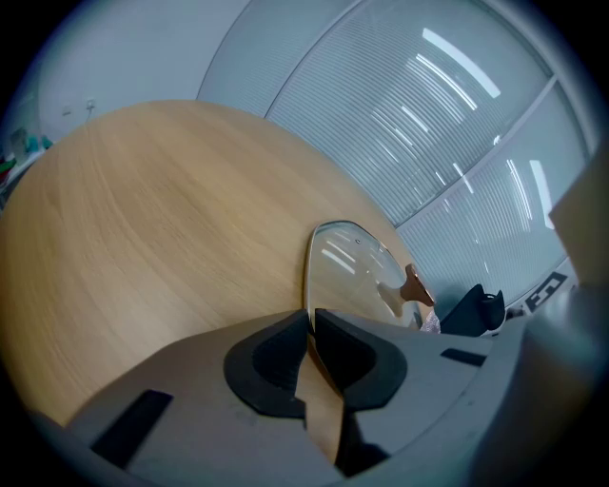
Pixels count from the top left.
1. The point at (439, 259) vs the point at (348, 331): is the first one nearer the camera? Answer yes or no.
No.
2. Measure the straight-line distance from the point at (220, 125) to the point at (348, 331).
39 centimetres.
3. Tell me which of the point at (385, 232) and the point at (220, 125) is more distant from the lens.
The point at (385, 232).
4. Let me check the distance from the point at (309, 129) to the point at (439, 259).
102 centimetres.
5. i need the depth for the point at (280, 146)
33 centimetres.
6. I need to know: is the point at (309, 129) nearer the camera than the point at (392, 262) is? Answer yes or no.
No.
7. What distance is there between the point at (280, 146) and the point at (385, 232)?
44 centimetres.
